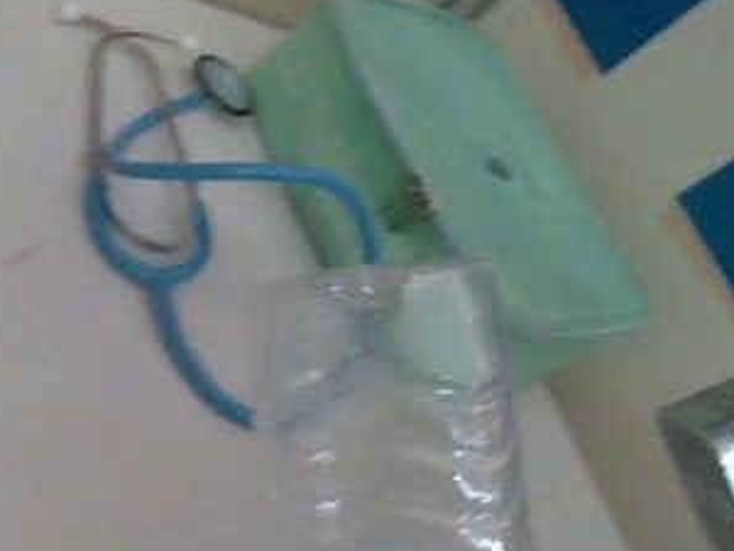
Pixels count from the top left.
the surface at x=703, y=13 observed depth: 752 mm
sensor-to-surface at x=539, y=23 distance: 824 mm
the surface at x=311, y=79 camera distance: 595 mm
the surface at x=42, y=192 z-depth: 445 mm
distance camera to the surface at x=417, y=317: 228 mm
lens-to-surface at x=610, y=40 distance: 789 mm
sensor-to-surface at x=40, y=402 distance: 375 mm
